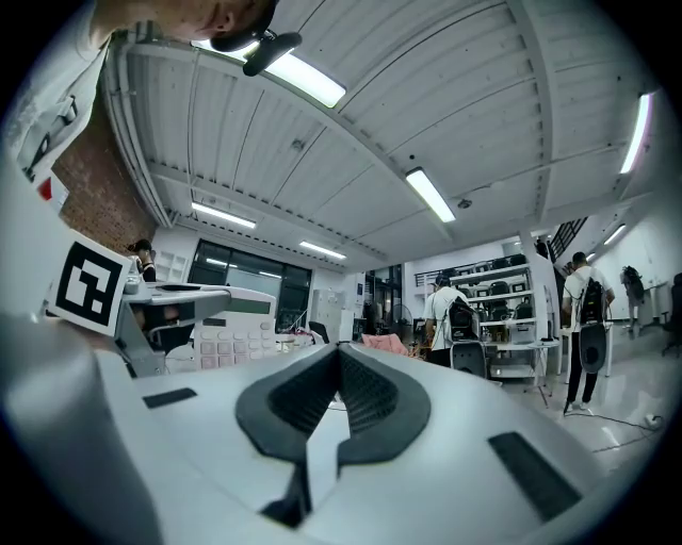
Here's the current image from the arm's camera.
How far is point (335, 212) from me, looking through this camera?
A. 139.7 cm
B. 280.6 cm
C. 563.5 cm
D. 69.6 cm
B
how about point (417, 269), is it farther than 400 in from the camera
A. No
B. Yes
A
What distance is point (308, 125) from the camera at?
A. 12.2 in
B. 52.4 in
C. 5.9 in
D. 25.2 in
B
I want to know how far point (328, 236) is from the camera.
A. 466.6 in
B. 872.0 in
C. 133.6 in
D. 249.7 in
C
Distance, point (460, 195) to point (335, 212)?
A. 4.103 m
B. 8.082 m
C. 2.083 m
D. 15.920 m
C
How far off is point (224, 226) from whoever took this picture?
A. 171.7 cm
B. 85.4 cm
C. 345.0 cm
C
